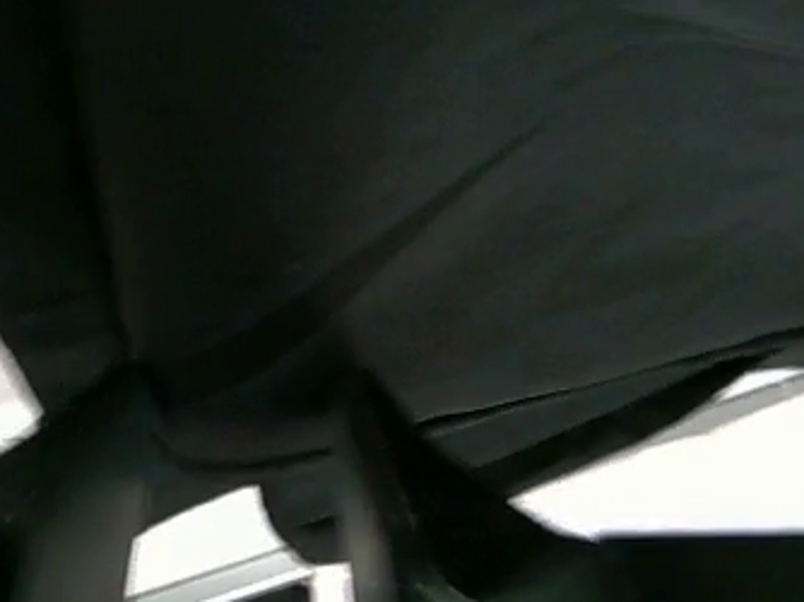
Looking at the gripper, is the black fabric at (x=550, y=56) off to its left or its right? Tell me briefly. Right for the black fabric at (x=550, y=56).
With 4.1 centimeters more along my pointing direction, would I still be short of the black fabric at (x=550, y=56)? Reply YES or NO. NO
